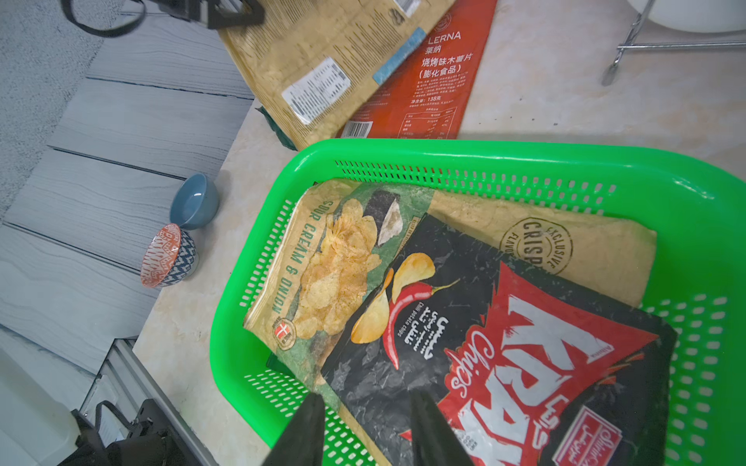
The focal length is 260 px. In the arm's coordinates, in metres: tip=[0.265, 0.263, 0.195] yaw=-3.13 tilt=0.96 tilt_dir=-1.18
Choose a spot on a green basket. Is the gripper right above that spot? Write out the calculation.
Green basket: at (659, 188)
Where the gripper would land: (435, 384)
Error right in the picture ≈ 0.137 m
Error up in the picture ≈ 0.097 m
Picture right, in the arm's axes = (cos(yaw), sin(yaw)) = (cos(-3.13), sin(-3.13)) = (-1.000, -0.012)
Picture up, in the arm's axes = (-sin(yaw), cos(yaw)) = (0.012, -1.000)
Move = error right * picture right + error up * picture up = 0.137 * (-1.000, -0.012) + 0.097 * (0.012, -1.000) = (-0.136, -0.099) m
Target = tip + move = (0.265, 0.263) + (-0.136, -0.099) = (0.129, 0.164) m
Length of the move = sqrt((-0.136)^2 + (-0.099)^2) = 0.168 m
Lined up (within 0.02 m)? 0.168 >= 0.02, so no
